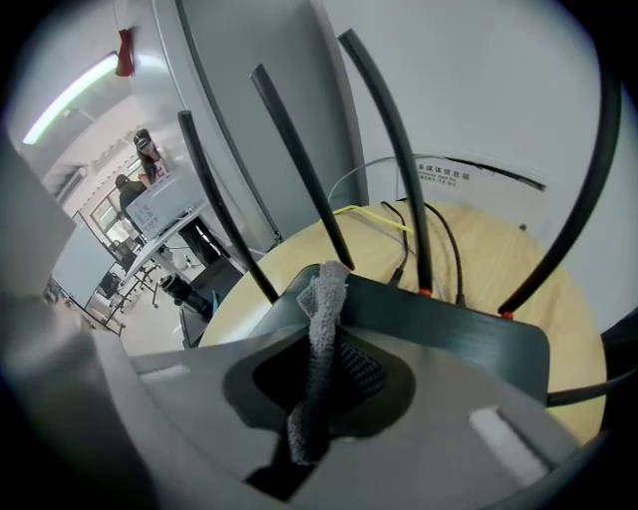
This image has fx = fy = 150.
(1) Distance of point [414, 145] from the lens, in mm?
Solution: 243 millimeters
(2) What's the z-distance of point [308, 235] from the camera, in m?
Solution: 0.284 meters
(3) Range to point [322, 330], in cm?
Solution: 8.7 centimeters
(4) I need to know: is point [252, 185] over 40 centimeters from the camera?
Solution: no
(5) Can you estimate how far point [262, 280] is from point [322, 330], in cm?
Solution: 8.0 centimeters
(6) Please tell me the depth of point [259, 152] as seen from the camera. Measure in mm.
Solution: 266 millimeters
